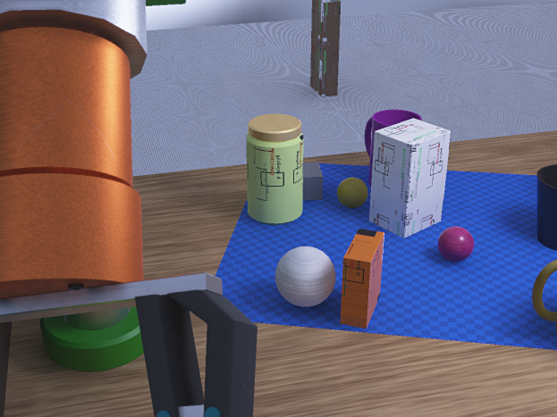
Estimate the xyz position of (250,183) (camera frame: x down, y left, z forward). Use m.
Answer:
(-0.033, 0.037, 0.996)

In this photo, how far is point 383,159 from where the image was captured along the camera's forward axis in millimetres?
964

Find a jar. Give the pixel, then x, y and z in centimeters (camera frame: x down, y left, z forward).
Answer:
(274, 169), at (-5.0, 0.5, 96.7)

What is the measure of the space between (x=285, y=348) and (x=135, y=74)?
0.52 metres

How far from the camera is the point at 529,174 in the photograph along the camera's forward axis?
1157 millimetres

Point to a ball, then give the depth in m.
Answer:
(352,192), 1.030 m

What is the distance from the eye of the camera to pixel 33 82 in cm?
23.9

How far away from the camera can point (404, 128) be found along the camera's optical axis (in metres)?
0.97

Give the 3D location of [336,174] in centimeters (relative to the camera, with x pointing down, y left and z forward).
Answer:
(-5.2, -8.9, 115.8)

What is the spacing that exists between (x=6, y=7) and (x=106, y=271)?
0.301 feet

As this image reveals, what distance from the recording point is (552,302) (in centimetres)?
85.0

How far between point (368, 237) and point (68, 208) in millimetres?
604

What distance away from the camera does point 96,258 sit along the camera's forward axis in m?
0.23

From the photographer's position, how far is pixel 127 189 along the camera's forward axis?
0.811 ft

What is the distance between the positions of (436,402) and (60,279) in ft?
1.80

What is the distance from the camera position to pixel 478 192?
1.10 metres

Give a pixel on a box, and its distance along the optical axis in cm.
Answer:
(409, 176), 93.9 cm
